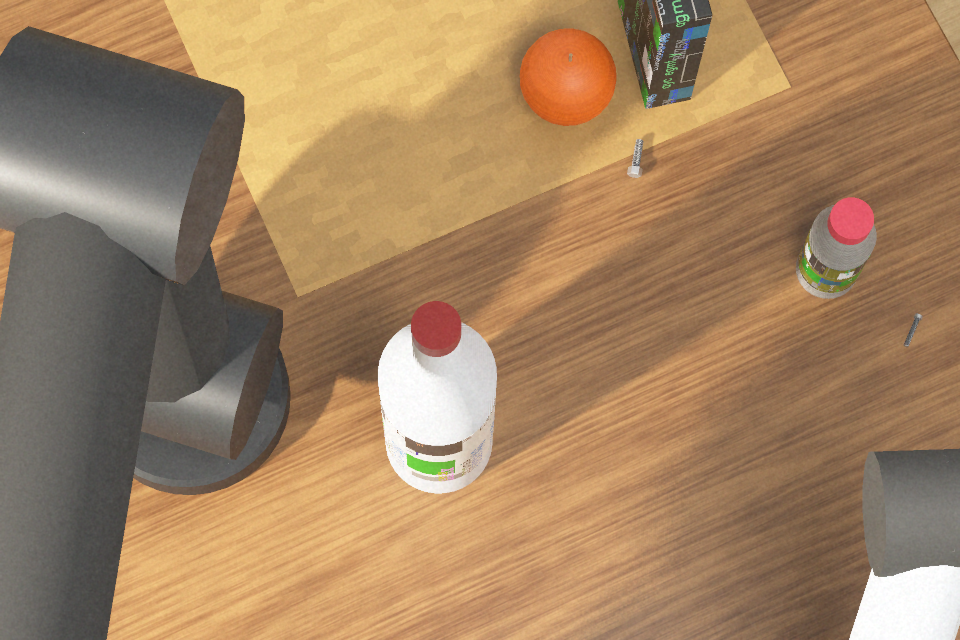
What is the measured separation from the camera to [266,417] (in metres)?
1.686

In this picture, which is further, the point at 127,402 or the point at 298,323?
the point at 298,323

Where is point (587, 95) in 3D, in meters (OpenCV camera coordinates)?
(0.077, -0.161, 1.733)

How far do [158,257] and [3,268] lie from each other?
54.5 centimetres

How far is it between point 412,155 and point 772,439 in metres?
0.335

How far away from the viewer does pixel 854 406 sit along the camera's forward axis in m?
1.729

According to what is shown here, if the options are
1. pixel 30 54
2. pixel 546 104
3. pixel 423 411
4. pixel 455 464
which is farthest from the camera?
pixel 546 104

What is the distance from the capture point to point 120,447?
1.253 m

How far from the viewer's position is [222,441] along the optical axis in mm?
1579

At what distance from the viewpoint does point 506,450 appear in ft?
5.635

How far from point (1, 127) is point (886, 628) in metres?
0.543

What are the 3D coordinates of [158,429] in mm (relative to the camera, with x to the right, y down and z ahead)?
(-212, 72, 1593)

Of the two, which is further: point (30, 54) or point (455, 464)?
point (455, 464)

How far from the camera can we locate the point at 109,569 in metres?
1.262

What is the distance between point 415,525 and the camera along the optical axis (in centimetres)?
170.2

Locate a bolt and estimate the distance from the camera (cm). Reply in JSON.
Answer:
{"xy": [635, 166], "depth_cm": 176.7}

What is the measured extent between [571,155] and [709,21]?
17.8 centimetres

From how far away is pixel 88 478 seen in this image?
1240 millimetres
